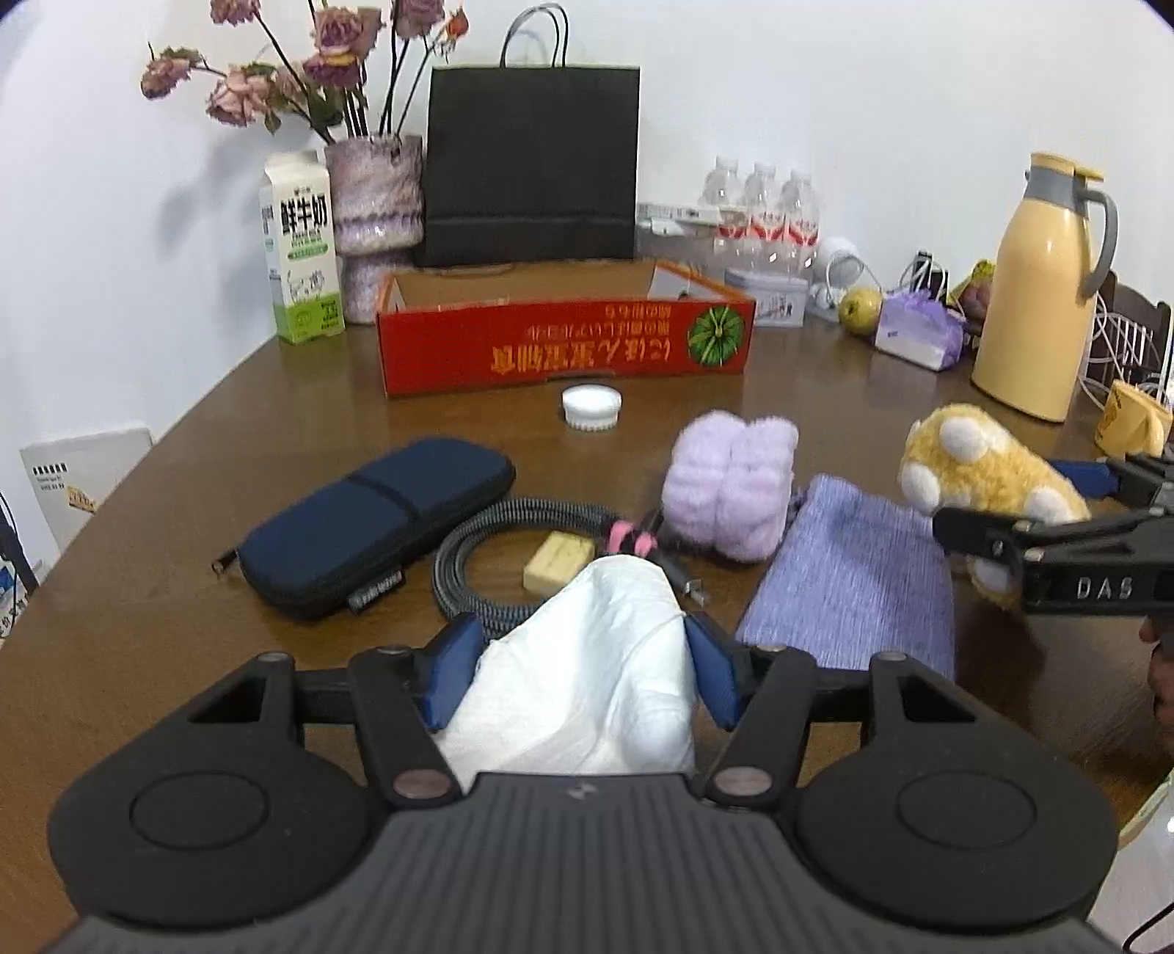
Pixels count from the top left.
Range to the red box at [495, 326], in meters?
Approx. 0.41 m

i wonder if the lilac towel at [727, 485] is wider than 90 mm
No

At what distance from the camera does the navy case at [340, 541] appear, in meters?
Approx. 0.21 m

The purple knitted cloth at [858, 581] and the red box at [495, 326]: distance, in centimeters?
Approx. 31 cm

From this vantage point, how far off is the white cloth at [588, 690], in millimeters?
Approx. 126 mm

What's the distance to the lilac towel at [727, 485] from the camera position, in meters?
Approx. 0.24 m

